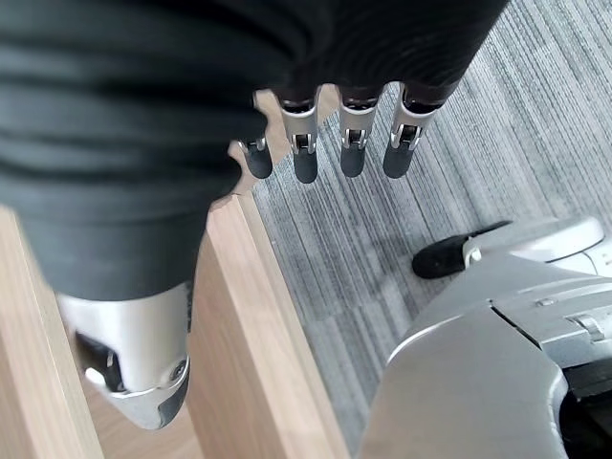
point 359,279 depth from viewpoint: 25.6 inches
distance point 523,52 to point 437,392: 26.4 inches
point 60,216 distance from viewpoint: 1.9 inches
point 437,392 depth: 3.3 inches
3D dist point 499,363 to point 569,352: 0.8 inches
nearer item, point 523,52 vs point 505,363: Point 505,363
